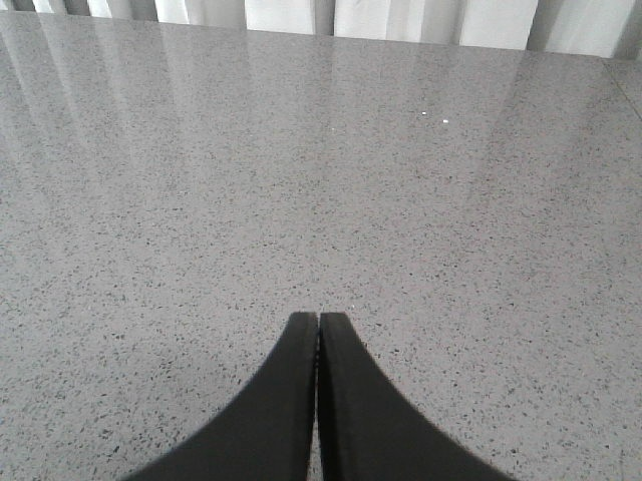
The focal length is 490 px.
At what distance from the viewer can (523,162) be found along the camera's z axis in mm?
516

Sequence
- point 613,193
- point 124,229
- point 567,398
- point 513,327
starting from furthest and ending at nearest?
1. point 613,193
2. point 124,229
3. point 513,327
4. point 567,398

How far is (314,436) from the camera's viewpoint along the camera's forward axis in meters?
0.256

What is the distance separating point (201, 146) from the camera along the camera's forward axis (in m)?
0.517

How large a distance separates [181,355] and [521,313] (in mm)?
251

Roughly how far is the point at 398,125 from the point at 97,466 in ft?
1.412

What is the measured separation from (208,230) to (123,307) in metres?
0.096

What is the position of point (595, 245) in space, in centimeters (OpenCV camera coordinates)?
(24.0, 1.4, 43.1)

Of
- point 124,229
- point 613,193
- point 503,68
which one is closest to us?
point 124,229

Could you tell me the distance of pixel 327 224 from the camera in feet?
1.442

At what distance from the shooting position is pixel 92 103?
569mm

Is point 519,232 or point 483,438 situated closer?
point 483,438

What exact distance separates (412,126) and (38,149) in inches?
15.51

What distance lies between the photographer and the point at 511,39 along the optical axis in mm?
699

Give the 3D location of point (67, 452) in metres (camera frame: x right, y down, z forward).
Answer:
(-0.146, 0.131, 0.291)

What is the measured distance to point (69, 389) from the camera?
32.0cm

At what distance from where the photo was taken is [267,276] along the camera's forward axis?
39.4 centimetres

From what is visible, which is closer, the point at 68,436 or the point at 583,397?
the point at 68,436

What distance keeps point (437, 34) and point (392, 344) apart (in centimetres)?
52.8

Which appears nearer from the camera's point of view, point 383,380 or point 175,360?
point 383,380

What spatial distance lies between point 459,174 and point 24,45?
59.3cm

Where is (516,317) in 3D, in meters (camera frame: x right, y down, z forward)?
(0.149, 0.066, 0.373)

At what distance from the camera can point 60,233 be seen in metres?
0.420
